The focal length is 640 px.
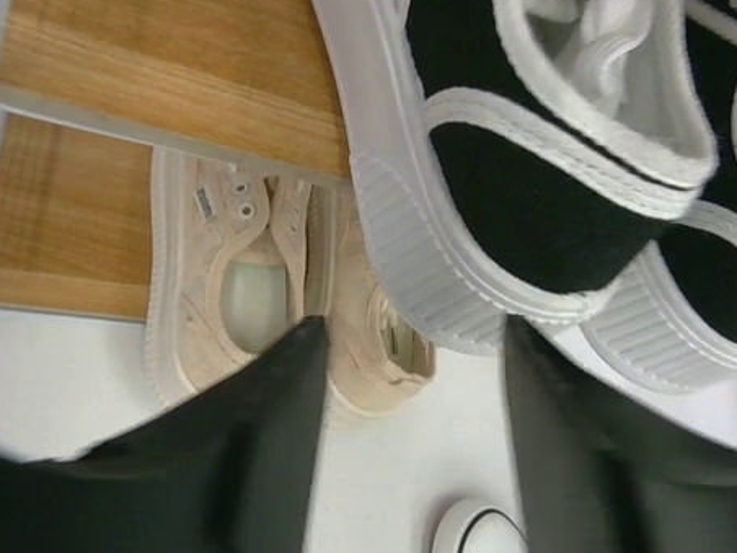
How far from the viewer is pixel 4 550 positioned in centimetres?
4.1

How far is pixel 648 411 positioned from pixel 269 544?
5.6 cm

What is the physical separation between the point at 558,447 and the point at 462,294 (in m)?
0.087

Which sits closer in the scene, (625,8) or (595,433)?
(595,433)

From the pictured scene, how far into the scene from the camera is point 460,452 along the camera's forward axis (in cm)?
50.1

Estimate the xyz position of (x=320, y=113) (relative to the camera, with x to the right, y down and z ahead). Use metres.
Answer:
(-0.015, -0.052, 0.203)

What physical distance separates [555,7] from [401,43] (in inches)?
1.61

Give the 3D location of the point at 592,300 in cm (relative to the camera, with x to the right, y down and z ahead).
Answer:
(6.3, 0.7, 17.5)

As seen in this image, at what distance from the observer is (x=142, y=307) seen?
392 millimetres

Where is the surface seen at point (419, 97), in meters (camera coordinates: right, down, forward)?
(0.014, -0.047, 0.166)

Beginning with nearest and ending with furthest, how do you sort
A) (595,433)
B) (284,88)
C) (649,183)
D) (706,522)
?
(706,522)
(595,433)
(649,183)
(284,88)

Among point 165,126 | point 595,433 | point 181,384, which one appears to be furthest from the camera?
point 181,384

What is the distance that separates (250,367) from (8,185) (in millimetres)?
326

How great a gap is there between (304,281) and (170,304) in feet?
0.249

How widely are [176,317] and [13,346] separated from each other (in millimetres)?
95

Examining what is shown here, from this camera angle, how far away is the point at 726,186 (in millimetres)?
180

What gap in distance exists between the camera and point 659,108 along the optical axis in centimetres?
16.0

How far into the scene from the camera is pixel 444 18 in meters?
0.154

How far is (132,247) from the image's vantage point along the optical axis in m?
0.397

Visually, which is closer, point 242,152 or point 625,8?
point 625,8

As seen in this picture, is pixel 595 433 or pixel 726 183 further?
pixel 726 183

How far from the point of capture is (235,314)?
0.345 meters

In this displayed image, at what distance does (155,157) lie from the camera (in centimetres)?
40.9
